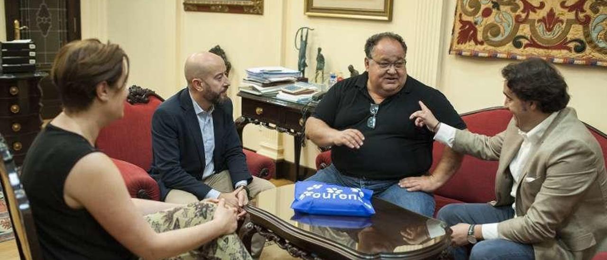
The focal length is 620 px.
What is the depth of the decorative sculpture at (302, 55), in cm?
425.4
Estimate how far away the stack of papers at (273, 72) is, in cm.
399.6
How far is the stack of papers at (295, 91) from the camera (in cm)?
380.7
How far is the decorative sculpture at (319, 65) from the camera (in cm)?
413.3
